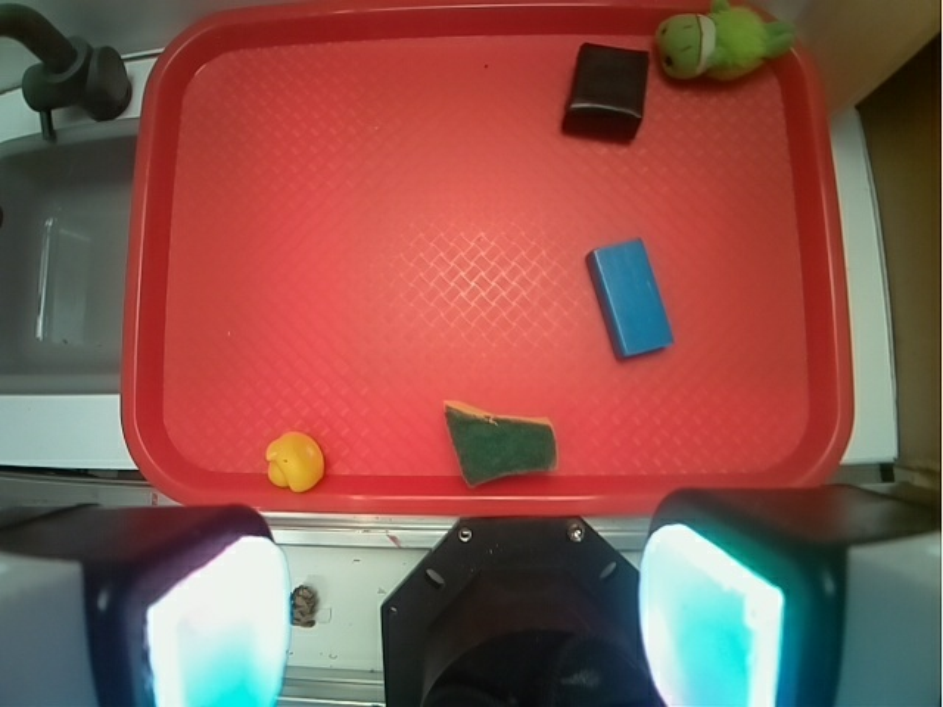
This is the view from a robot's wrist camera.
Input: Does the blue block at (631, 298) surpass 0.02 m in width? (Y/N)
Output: Y
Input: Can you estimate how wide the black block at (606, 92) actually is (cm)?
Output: around 4 cm
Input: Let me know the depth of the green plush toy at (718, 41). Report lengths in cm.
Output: around 27 cm
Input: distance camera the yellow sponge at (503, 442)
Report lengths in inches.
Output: around 10 in
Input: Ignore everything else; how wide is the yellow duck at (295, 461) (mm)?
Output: around 31 mm
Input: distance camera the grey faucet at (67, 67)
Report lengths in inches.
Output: around 11 in
